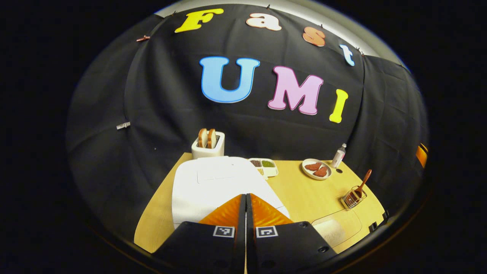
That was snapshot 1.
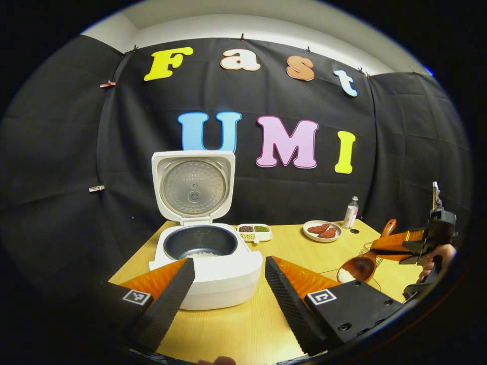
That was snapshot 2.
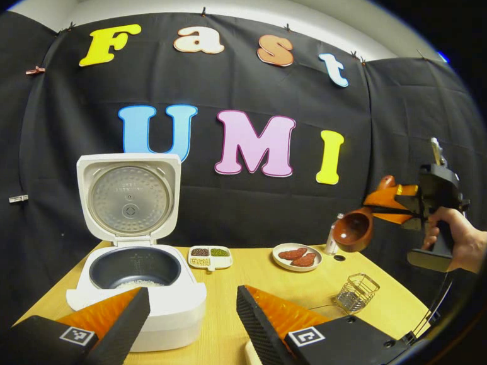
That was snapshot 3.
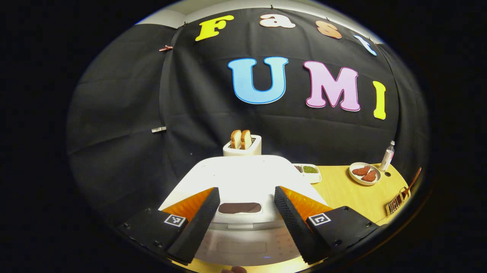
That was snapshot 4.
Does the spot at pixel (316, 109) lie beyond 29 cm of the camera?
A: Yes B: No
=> A: Yes
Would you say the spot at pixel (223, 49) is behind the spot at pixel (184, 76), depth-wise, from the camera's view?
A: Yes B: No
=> B: No
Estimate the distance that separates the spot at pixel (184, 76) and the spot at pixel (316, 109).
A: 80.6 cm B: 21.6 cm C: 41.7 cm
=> A: 80.6 cm
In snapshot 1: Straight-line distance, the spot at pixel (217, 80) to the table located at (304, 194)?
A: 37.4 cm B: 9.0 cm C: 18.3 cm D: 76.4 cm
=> D: 76.4 cm
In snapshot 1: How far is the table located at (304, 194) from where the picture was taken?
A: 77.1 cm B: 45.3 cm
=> B: 45.3 cm
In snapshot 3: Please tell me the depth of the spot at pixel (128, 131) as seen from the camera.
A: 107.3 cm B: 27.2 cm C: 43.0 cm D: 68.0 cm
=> D: 68.0 cm
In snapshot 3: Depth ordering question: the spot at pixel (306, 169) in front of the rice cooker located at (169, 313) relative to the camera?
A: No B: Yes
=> A: No
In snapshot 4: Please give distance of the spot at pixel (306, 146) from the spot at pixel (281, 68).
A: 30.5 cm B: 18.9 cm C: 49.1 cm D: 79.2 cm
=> C: 49.1 cm
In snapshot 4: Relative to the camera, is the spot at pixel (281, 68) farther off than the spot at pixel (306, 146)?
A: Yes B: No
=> B: No
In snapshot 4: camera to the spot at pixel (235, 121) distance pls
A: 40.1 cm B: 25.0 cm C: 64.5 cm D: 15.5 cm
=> C: 64.5 cm
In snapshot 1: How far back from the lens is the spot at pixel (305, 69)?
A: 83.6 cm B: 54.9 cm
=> B: 54.9 cm
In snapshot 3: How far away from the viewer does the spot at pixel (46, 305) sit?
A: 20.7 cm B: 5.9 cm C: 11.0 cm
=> A: 20.7 cm
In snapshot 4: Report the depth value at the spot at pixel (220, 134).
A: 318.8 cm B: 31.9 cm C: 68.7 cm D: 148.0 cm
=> C: 68.7 cm
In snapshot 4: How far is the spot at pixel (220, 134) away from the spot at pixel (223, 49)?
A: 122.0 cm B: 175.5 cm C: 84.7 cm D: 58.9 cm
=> D: 58.9 cm
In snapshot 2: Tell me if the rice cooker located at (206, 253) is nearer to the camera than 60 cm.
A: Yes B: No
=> A: Yes
